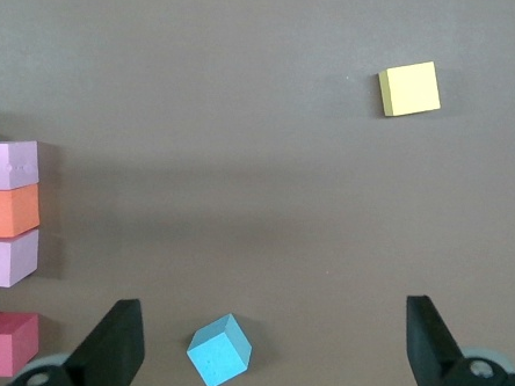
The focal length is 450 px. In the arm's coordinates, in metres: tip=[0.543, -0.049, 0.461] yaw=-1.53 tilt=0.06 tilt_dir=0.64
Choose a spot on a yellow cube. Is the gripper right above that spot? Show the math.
Yellow cube: pixel (410, 90)
Going straight down, the gripper lands at: (306, 160)
Gap right in the picture ≈ 0.130 m
Gap up in the picture ≈ 0.092 m
Picture right, in the arm's axes = (cos(yaw), sin(yaw)) = (cos(-1.53), sin(-1.53)) = (0.041, -0.999)
Picture up, in the arm's axes = (-sin(yaw), cos(yaw)) = (0.999, 0.041)
Move = gap right × picture right + gap up × picture up = 0.130 × (0.041, -0.999) + 0.092 × (0.999, 0.041) = (0.097, -0.126) m
Target = tip + move = (0.543, -0.049) + (0.097, -0.126) = (0.640, -0.175) m
Distance to move = √(0.097² + (-0.126)²) = 0.159 m
Lined up (within 0.02 m)? 0.159 ≥ 0.02, so no
